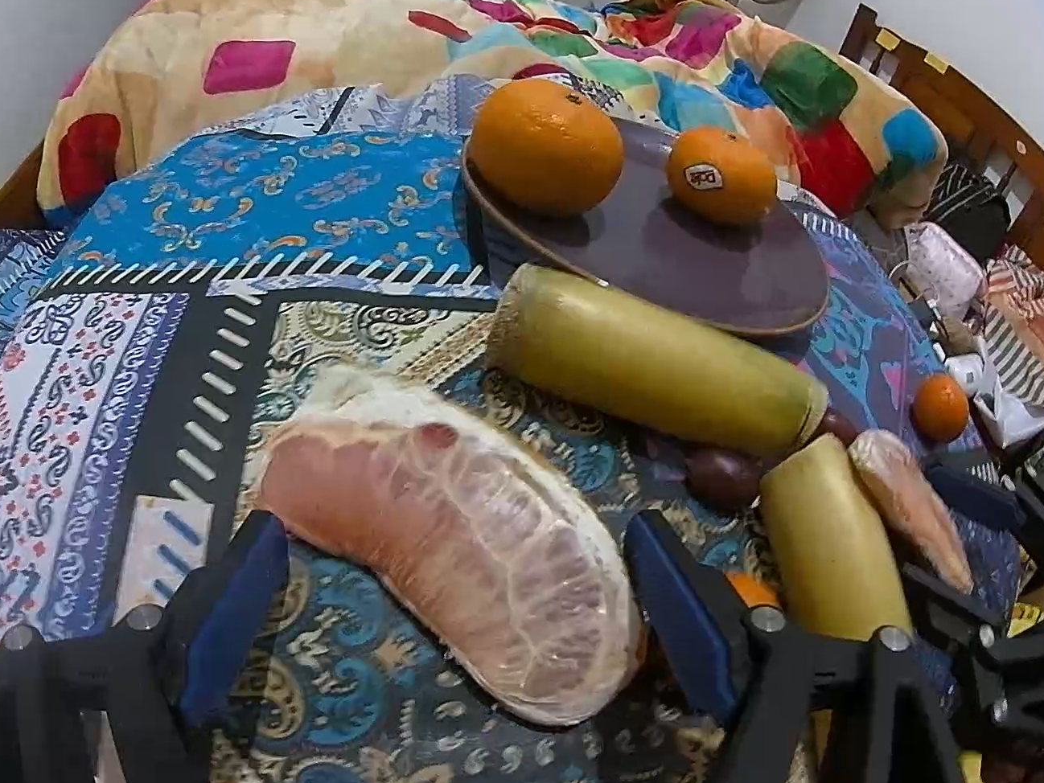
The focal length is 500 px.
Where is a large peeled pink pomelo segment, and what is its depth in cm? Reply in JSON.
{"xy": [462, 567], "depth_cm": 10.9}
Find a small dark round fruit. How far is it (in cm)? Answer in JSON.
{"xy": [724, 474], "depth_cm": 13.5}
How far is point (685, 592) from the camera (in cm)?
7.9
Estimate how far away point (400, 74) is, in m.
0.406
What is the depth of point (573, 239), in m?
0.199
